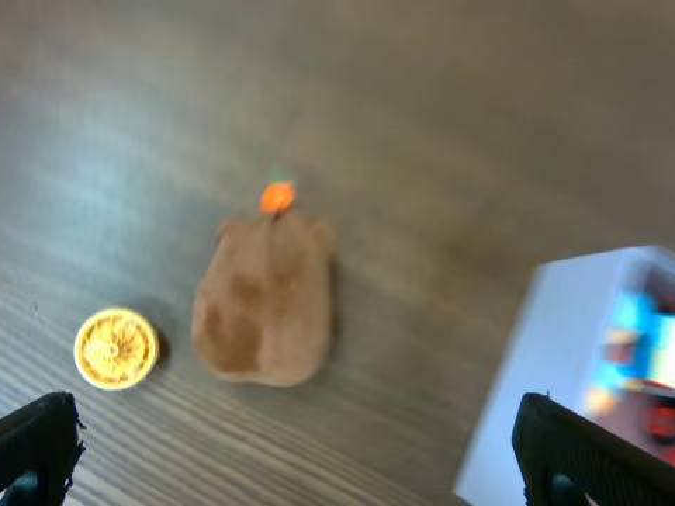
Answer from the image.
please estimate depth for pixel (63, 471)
3.4 in
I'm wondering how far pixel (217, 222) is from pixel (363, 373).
6.0 in
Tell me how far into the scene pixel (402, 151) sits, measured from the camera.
14.5 in
